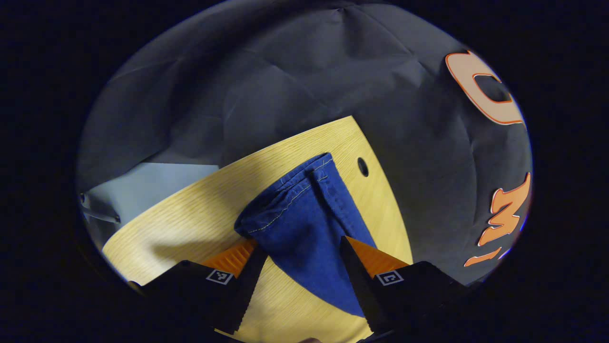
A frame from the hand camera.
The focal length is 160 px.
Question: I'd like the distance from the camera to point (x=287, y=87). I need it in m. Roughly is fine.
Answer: 0.38

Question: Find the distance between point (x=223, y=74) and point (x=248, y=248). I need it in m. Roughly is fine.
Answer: 0.46

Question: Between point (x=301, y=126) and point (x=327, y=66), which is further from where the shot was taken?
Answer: point (x=301, y=126)

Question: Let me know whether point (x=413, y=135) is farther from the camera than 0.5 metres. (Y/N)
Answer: N

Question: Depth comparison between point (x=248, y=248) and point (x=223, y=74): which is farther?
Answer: point (x=223, y=74)

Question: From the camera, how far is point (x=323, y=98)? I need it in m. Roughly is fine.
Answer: 0.40

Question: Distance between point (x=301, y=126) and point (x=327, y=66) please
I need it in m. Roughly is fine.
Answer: 0.25

